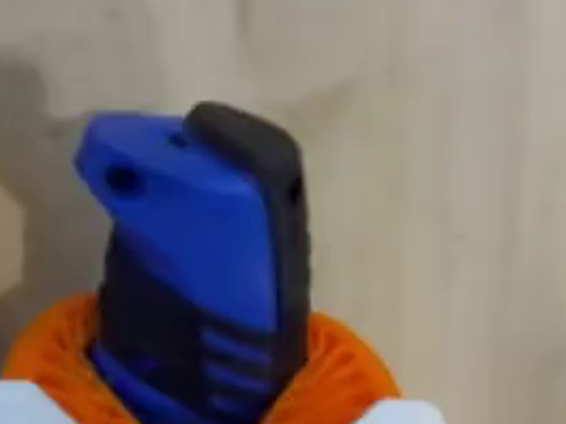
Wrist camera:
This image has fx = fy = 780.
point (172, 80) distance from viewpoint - 0.253 meters.
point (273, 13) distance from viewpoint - 0.274 meters.
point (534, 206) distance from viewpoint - 0.412 meters.
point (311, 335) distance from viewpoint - 0.178 meters.
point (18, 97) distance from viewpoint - 0.219 meters.
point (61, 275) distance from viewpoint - 0.242 meters.
